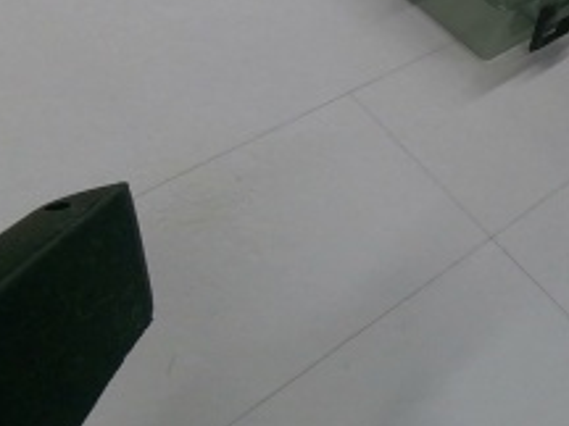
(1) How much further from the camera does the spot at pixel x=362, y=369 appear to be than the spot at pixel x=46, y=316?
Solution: 11.4 centimetres
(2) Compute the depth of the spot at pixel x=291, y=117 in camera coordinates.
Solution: 25.1 centimetres
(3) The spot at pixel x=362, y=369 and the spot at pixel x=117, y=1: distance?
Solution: 21.0 centimetres
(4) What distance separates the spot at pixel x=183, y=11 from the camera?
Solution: 28.9 centimetres
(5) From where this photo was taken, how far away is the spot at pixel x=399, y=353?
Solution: 19.0 centimetres
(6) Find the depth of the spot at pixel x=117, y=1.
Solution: 29.2 centimetres
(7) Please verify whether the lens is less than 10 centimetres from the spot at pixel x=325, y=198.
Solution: nope
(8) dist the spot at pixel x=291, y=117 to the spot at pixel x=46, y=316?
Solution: 18.7 centimetres
